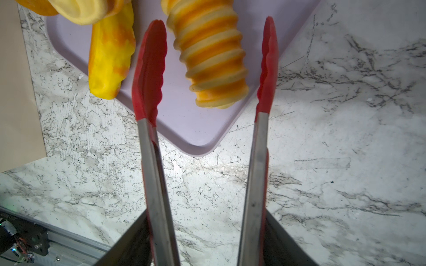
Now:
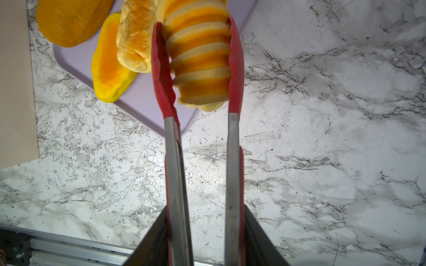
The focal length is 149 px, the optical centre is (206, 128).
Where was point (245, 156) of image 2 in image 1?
[292, 185]
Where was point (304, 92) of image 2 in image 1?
[405, 107]
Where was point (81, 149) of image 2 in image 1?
[89, 151]
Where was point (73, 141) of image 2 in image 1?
[80, 142]
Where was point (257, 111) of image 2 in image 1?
[319, 128]
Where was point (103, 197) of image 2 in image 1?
[115, 205]
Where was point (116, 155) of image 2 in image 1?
[127, 163]
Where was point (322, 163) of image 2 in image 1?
[409, 209]
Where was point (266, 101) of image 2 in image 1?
[336, 116]
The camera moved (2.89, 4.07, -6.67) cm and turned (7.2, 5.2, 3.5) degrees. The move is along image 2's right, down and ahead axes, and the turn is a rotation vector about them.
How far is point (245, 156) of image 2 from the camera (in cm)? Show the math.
Same point in image 1: (292, 185)
Lens distortion: small
With the camera's turn undone = (292, 185) rotated by (-7.2, -5.2, -3.5) degrees = (283, 199)
Parallax in y = 199 - 156 = 43 px
Pixels from centre = 199 - 128 = 71 px
Depth = (focal length * move down - pixels from centre * move ahead) / parallax = (149 * 4.07 - 71 * (-6.67)) / 43 = (606.43 - (-473.57)) / 43 = 1080 / 43 = 25.1 cm
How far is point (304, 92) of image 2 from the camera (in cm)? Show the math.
Same point in image 1: (405, 107)
Lens distortion: small
With the camera's turn undone = (405, 107) rotated by (-7.2, -5.2, -3.5) degrees = (368, 117)
Parallax in x = 368 - 304 = 64 px
Pixels from centre = 368 - 206 = 162 px
Depth = (focal length * move right - pixels from centre * move ahead) / parallax = (149 * 2.89 - 162 * (-6.67)) / 64 = (430.61 - (-1080.54)) / 64 = 1511.15 / 64 = 23.6 cm
